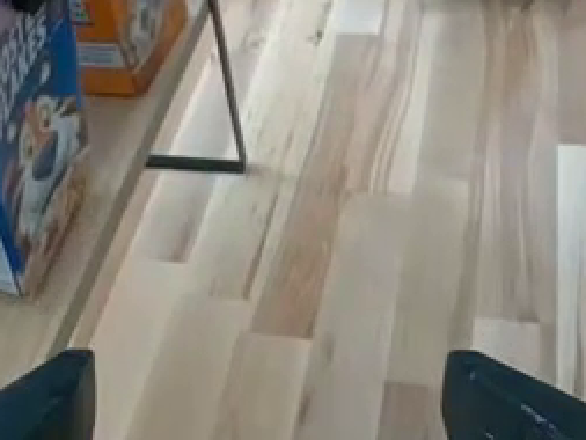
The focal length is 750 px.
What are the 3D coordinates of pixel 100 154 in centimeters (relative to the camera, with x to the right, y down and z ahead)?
(-9.0, -3.1, 34.4)

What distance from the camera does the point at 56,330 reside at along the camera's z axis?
0.28 m

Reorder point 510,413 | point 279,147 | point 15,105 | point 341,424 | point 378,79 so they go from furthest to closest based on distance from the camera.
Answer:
point 378,79 > point 279,147 > point 341,424 > point 15,105 > point 510,413

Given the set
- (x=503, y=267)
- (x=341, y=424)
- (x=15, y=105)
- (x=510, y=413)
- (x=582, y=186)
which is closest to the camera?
(x=510, y=413)

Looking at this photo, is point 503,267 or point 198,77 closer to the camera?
point 503,267

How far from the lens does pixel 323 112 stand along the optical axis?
1.859ft

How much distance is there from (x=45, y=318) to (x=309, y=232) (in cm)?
23.4

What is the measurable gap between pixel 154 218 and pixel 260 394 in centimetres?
15.8

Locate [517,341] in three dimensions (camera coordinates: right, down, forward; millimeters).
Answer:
(123, 68, 429)

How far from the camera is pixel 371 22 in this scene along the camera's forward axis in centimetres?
63.3

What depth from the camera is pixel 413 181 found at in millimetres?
513

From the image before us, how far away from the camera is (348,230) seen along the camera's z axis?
19.31 inches

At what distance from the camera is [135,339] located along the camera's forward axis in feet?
1.47

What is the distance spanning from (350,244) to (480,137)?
0.13 m

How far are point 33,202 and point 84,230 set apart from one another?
0.160 feet

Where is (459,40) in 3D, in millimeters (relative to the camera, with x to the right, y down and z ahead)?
(126, -138, 605)

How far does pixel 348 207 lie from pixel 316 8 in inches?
8.98

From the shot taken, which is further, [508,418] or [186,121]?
[186,121]

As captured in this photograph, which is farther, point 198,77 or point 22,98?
point 198,77

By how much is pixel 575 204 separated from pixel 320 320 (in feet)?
0.58

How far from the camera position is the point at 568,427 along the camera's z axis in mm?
82

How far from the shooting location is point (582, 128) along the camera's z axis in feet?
1.74

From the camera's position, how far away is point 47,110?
0.857 ft
